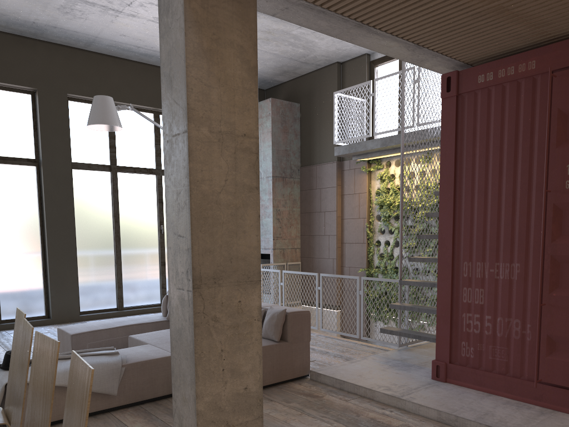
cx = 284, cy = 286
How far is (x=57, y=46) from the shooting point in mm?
8844

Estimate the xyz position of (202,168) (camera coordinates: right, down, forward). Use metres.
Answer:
(-0.50, -0.73, 2.98)

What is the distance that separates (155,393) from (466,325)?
3163 mm

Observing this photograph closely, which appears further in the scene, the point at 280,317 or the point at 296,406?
the point at 280,317

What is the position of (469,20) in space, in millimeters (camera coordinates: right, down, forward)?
(1423, -2047, 3742)

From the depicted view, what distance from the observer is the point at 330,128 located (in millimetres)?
10206

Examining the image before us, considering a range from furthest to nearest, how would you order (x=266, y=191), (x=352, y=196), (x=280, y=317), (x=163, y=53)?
(x=266, y=191), (x=352, y=196), (x=280, y=317), (x=163, y=53)

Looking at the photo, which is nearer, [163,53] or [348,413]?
[163,53]

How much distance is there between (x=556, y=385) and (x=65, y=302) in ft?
27.1

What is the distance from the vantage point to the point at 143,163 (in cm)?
1023

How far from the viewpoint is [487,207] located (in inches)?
181

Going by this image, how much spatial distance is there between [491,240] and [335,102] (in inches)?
214

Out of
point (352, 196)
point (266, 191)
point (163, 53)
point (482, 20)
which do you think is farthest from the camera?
point (266, 191)

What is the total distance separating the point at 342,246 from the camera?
1034 cm

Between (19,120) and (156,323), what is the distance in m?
4.95

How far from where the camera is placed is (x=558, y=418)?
159 inches

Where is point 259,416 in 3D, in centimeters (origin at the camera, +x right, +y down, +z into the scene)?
(-17, 91, 341)

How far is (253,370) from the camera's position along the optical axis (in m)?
3.34

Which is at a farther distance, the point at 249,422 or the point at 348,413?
the point at 348,413

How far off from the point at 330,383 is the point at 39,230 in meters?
6.63

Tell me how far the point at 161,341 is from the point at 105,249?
16.7 ft

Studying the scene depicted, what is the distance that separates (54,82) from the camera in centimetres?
886

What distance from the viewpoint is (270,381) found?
17.2 feet
